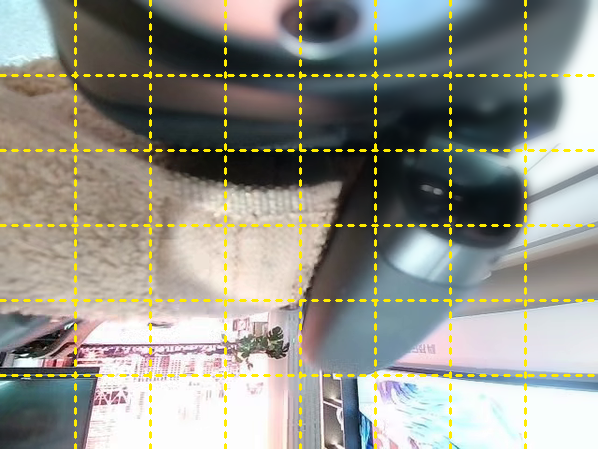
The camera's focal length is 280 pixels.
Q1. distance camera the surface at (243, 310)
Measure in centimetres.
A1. 8.4cm.

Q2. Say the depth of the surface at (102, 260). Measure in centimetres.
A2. 7.2cm.

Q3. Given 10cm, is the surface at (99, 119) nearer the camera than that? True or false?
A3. True.

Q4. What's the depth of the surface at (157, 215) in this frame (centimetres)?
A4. 6.6cm.

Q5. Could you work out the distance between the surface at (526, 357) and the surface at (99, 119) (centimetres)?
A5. 164.0cm.

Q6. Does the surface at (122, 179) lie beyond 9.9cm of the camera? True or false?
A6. False.

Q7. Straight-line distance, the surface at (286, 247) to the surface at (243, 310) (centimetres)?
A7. 2.6cm.

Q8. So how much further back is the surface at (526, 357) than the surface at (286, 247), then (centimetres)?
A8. 117.3cm.

